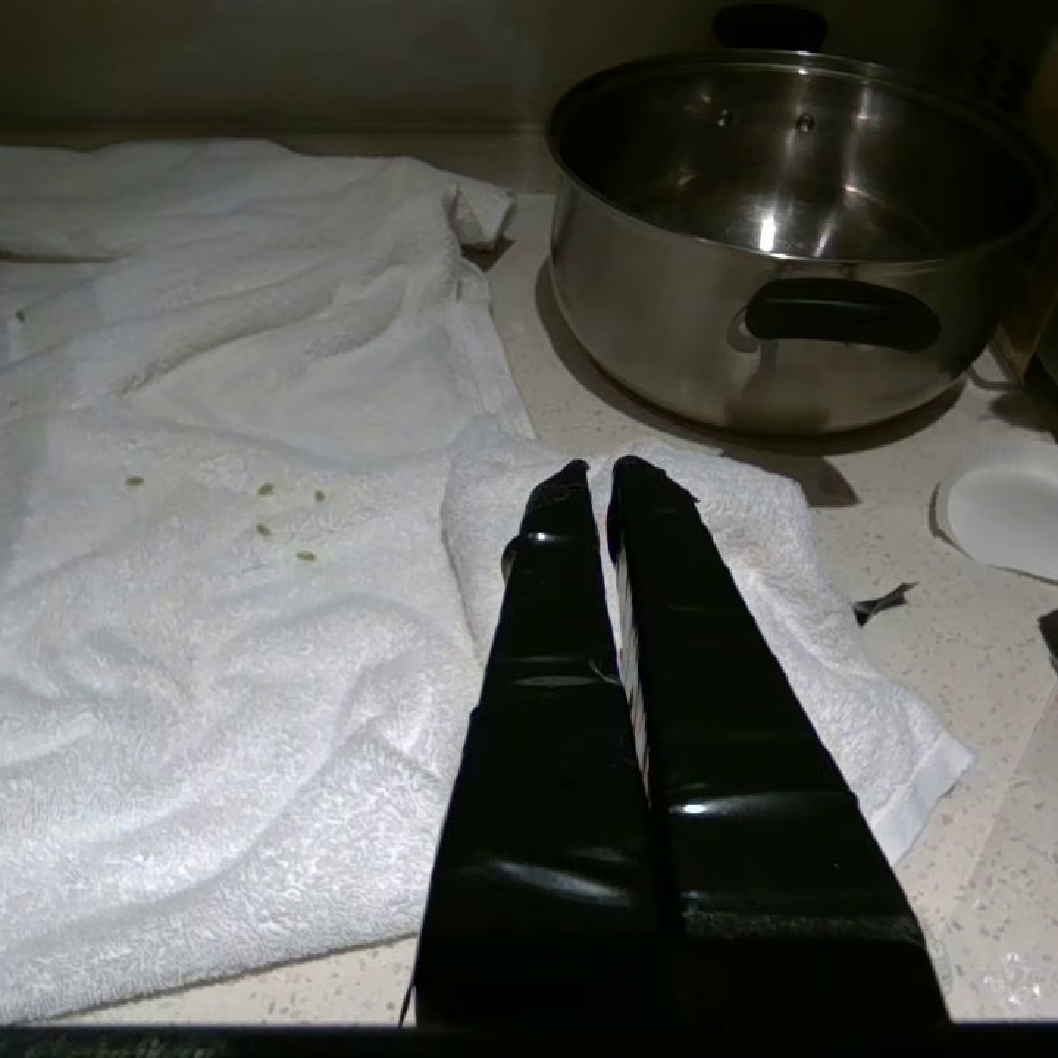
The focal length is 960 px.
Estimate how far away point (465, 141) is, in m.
0.658
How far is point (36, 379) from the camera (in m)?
0.470
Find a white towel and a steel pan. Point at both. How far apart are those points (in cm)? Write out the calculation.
White towel: pixel (182, 587), depth ~ 39.0 cm
Steel pan: pixel (788, 222), depth ~ 56.9 cm
Offset across the image ~ 36.1 cm
Depth offset = 56.9 - 39.0 = 17.9 cm
Straight-line distance = sqrt(offset across the image**2 + depth offset**2) = sqrt(36.1**2 + 17.9**2) = 40.3 cm
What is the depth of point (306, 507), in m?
0.422
